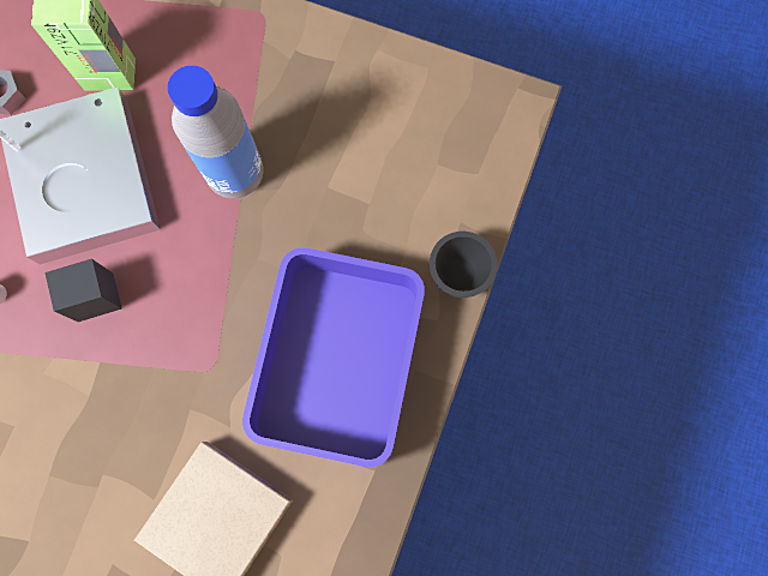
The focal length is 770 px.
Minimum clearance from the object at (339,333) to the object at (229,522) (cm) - 2.2 cm
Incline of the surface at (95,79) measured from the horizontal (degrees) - 90 degrees
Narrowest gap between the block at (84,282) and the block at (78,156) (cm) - 2.4 cm
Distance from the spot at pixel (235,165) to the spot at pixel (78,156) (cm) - 14.2 cm
